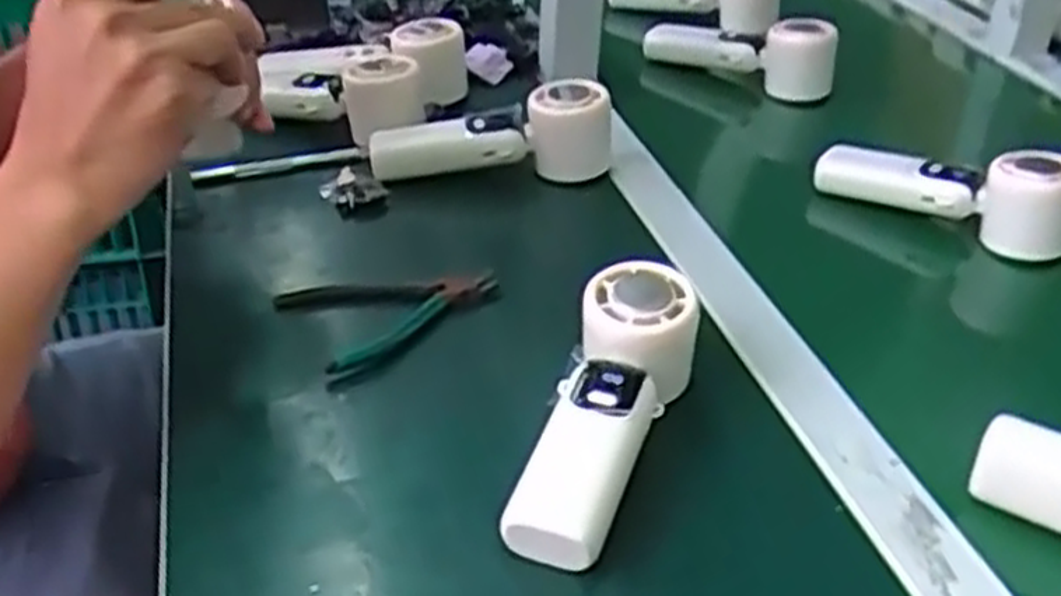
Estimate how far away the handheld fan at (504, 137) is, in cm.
73.4
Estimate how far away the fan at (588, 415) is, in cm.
50.1
